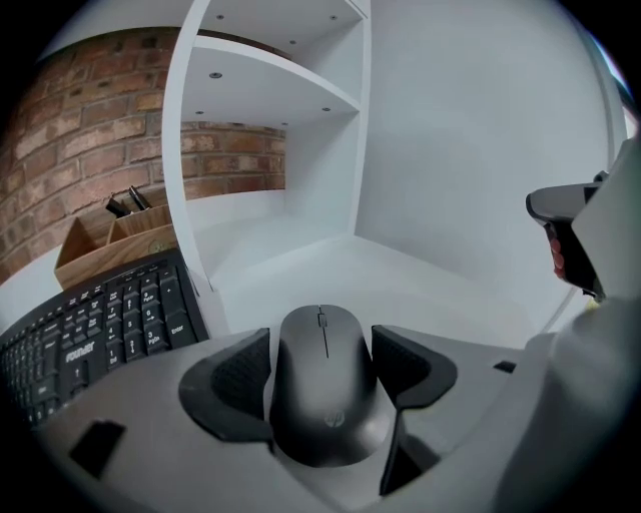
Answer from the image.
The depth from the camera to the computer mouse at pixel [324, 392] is 5.5 centimeters.
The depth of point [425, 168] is 41.0 centimeters.
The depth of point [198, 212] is 28.1 centimeters.
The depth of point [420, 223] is 48.5 centimeters.
